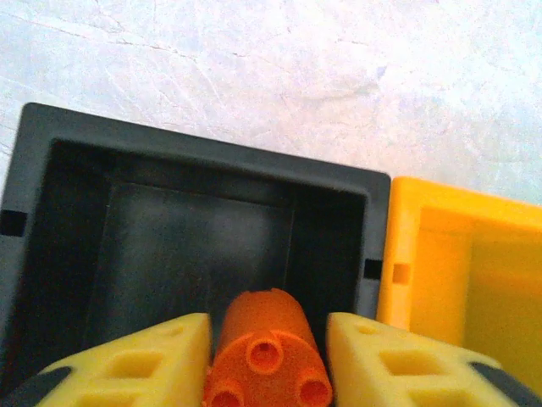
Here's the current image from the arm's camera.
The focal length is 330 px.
**Question:** how much further does the gripper need to advance to be level with the yellow-orange bin near column 440, row 254
[A] 5.2 cm
[B] 10.4 cm
**Answer:** [B]

**Question:** Shift needed to aim at the black bin near column 51, row 170, excluding any forward motion?
[A] 6.4 cm left and 3.9 cm down
[B] 6.4 cm left and 3.9 cm up
[C] 6.4 cm right and 3.9 cm down
[D] 6.4 cm right and 3.9 cm up
**Answer:** [B]

**Question:** side-to-side offset of the yellow-orange bin near column 440, row 254 from fingertips
[A] 10.9 cm left
[B] 10.9 cm right
**Answer:** [B]

**Question:** How far are the tips of the gripper jaws from the orange-red brick near column 267, row 352 in centimeters?
**Answer:** 0.7 cm.

